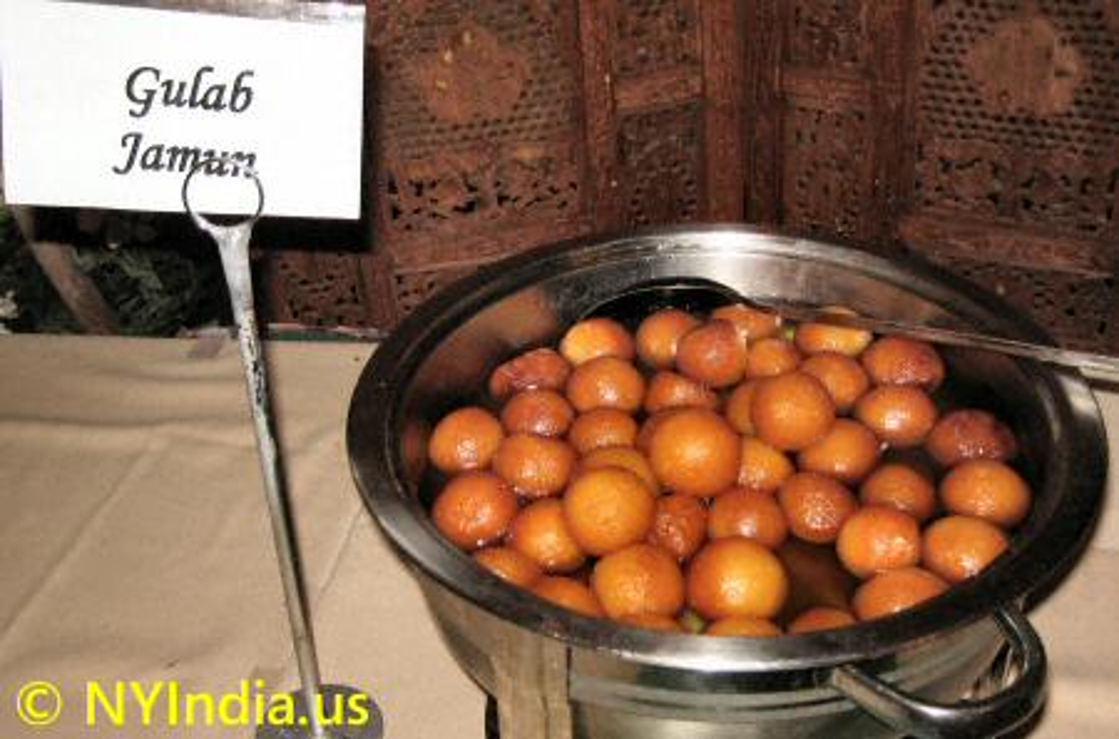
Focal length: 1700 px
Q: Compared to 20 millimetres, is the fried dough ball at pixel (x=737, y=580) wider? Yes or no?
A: Yes
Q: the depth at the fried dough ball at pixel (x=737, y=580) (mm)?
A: Approx. 756 millimetres
